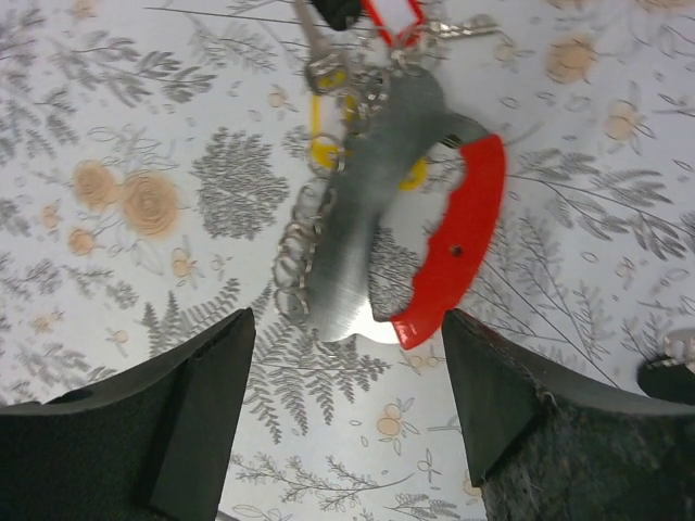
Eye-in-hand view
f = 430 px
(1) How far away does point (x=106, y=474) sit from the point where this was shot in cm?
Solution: That's 6.1cm.
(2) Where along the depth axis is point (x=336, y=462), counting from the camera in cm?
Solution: About 25.6cm from the camera.
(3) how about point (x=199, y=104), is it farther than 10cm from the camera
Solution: yes
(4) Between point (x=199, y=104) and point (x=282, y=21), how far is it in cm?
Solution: My estimate is 6.5cm.
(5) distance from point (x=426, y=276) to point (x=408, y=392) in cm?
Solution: Best guess: 6.7cm.
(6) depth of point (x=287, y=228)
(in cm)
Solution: I'd estimate 23.9cm.
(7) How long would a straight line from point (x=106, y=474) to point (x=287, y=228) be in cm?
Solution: It comes to 18.5cm.
